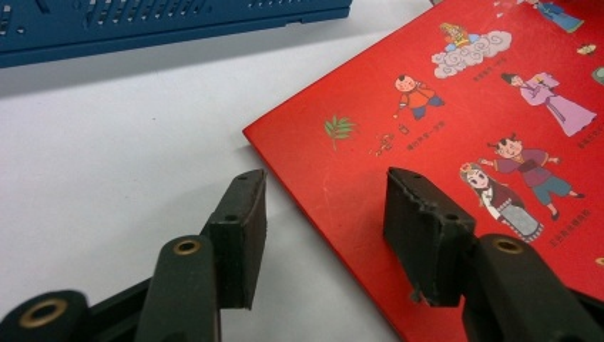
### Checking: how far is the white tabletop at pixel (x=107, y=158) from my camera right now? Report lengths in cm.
The z-distance from the camera to the white tabletop at pixel (x=107, y=158) is 12.2 centimetres.

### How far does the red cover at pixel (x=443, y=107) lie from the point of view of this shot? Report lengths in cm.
The red cover at pixel (x=443, y=107) appears at a camera distance of 12.7 centimetres.

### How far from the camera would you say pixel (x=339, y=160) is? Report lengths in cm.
The photo places pixel (x=339, y=160) at a depth of 11.2 centimetres.

